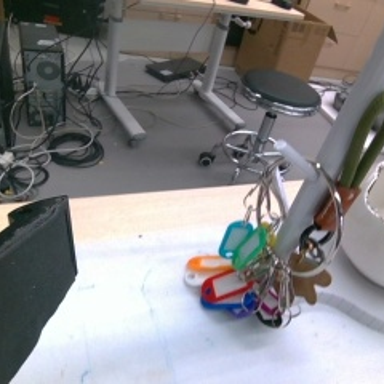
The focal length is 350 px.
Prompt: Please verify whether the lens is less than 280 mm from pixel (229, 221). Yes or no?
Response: no

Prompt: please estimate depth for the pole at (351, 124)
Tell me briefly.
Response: The distance between the lens and the pole at (351, 124) is 199 mm.

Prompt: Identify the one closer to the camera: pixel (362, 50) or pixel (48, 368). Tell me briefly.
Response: Weighing pixel (362, 50) against pixel (48, 368) for camera distance, the nearer is pixel (48, 368).

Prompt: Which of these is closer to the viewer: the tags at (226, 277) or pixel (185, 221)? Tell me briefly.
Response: Between the tags at (226, 277) and pixel (185, 221), the lens is nearest to the tags at (226, 277).

